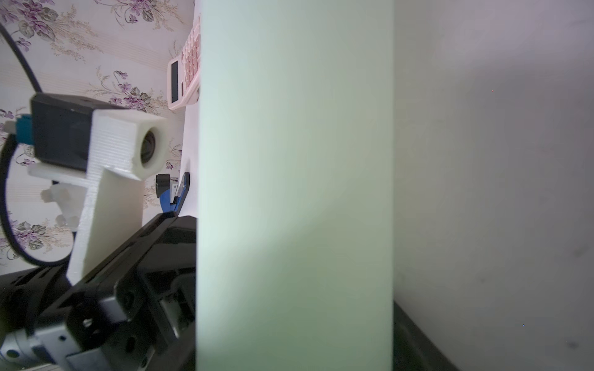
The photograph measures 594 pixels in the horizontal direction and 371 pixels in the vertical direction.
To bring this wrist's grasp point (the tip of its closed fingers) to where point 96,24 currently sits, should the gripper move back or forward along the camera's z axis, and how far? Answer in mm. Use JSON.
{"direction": "forward", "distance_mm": 368}

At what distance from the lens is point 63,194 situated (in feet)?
0.348

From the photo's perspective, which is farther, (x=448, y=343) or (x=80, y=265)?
(x=80, y=265)

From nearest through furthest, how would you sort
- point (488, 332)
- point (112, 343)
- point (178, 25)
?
point (488, 332) → point (112, 343) → point (178, 25)

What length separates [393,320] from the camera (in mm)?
64

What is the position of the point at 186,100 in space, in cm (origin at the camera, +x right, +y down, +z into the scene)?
(-20.7, -14.4, 38.1)

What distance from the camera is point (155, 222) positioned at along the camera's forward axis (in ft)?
0.411

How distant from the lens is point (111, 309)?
9.0 cm

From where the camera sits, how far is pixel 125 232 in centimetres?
11.0

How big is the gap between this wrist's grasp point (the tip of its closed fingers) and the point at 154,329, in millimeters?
79

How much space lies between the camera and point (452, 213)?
71 mm

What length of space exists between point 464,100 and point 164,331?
0.161 meters

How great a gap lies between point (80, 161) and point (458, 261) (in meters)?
0.158

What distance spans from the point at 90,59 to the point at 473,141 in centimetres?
70.9

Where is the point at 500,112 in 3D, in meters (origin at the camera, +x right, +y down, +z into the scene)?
(0.059, -0.019, 0.061)

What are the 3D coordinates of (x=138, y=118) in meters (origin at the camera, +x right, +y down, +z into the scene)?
(-0.074, -0.028, 0.095)

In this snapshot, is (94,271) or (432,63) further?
(94,271)

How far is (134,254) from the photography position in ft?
0.338

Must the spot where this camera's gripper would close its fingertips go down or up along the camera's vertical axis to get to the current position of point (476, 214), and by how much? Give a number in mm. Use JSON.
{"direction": "up", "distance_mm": 42}

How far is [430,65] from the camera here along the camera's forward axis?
7.5 cm

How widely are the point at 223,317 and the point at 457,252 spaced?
0.251 ft

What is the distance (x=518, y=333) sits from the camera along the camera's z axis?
0.192 feet

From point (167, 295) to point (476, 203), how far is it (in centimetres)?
13.7

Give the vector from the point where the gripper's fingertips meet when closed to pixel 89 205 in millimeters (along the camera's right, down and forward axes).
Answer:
(-97, -42, 0)

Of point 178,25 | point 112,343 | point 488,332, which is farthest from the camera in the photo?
point 178,25
